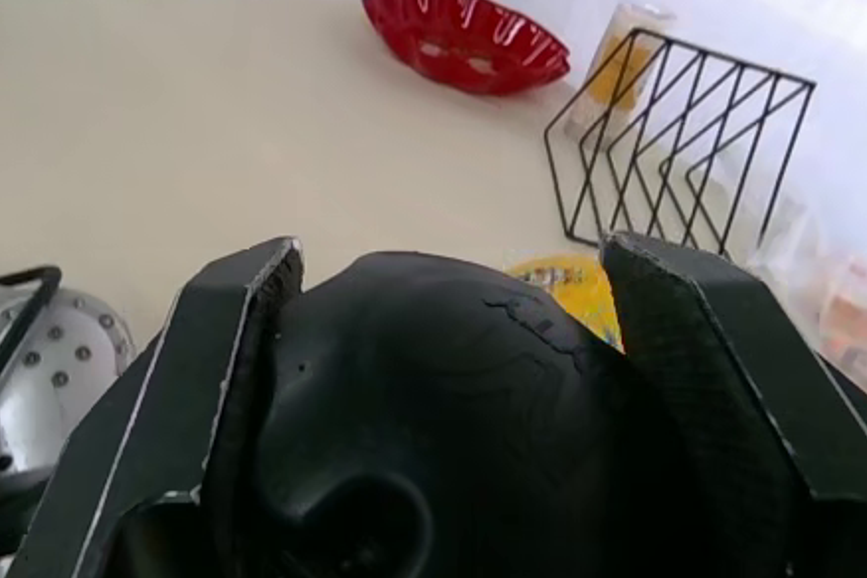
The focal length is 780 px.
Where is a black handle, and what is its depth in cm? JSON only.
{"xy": [438, 476], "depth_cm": 6.3}
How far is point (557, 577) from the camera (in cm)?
6.2
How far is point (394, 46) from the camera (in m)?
0.881
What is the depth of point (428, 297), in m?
0.075
